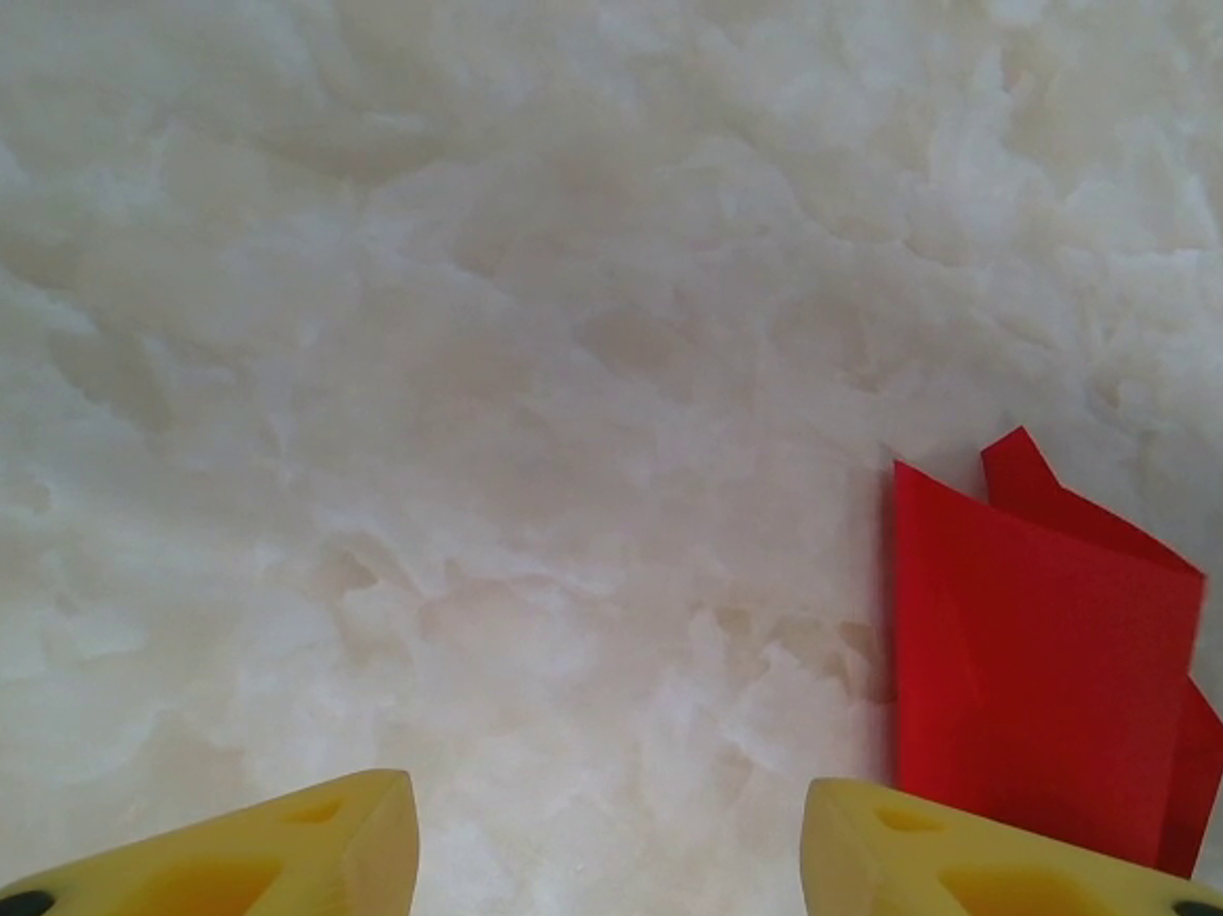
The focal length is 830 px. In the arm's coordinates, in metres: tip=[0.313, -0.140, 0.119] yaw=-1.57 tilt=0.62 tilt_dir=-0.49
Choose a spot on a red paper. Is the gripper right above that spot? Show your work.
Red paper: pixel (990, 651)
Going straight down, the gripper lands at: (464, 691)
Error right in the image ≈ 0.137 m
Error up in the image ≈ 0.008 m
Image right, in the arm's axes = (cos(yaw), sin(yaw)) = (cos(-1.57), sin(-1.57)) = (0.001, -1.000)
Image up, in the arm's axes = (-sin(yaw), cos(yaw)) = (1.000, 0.001)
Move = error right · image right + error up · image up = 0.137 · (0.001, -1.000) + 0.008 · (1.000, 0.001) = (0.008, -0.137) m
Goal = tip + move = (0.313, -0.140) + (0.008, -0.137) = (0.321, -0.277) m
Length of the move = √(0.008² + (-0.137)²) = 0.137 m
Lined up (within 0.02 m)? 0.137 ≥ 0.02, so no
